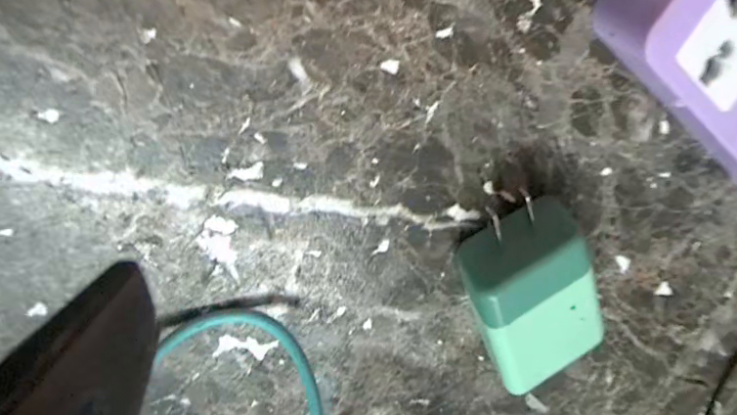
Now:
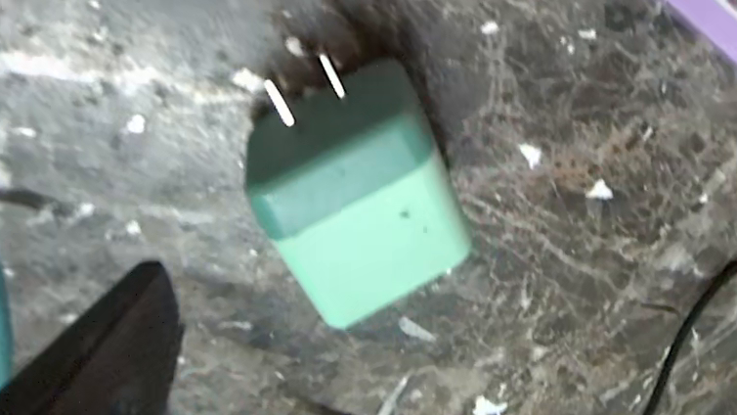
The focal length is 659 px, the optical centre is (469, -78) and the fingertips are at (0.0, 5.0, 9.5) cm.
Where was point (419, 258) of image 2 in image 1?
[576, 341]
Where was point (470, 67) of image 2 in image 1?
[592, 199]
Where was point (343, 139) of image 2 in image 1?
[545, 253]
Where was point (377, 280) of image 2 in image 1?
[548, 359]
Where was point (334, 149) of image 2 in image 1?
[540, 260]
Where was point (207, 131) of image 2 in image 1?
[426, 250]
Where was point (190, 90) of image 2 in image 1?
[420, 220]
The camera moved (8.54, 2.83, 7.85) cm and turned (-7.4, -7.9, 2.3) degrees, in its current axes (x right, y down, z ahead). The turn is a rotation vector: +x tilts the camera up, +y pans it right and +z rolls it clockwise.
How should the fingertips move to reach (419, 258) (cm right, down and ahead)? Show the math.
Match in image 1: (576, 341)
Lens distortion: small
Without the rotation = (576, 341) rotated by (7.4, 7.9, -2.3) degrees = (676, 235)
Shift in x = 676 - 419 = 257 px
Pixels from centre = 676 - 469 = 207 px
Depth = (focal length × move right - pixels from centre × move ahead) / shift = (659 × 8.54 - 207 × 7.85) / 257 = (5627.86 - 1624.95) / 257 = 4002.91 / 257 = 15.6 cm
Right of the camera ≈ -1.2 cm
Down from the camera ≈ 7.5 cm
Offset = (right, down, depth) - fingertips = (-1.2, 7.5, 15.6) - (0.0, 5.0, 9.5) = (-1.2, 2.5, 6.1) cm
Between the fingers? no
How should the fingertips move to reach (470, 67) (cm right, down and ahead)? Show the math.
Match in image 1: (592, 199)
Lens distortion: small
Without the rotation = (592, 199) rotated by (7.4, 7.9, -2.3) degrees = (691, 105)
Shift in x = 691 - 470 = 221 px
Pixels from centre = 691 - 469 = 222 px
Depth = (focal length × move right - pixels from centre × move ahead) / shift = (659 × 8.54 - 222 × 7.85) / 221 = (5627.86 - 1742.7) / 221 = 3885.16 / 221 = 17.6 cm
Right of the camera ≈ 0.0 cm
Down from the camera ≈ 3.6 cm
Offset = (right, down, depth) - fingertips = (0.0, 3.6, 17.6) - (0.0, 5.0, 9.5) = (0.0, -1.4, 8.1) cm
Between the fingers? no
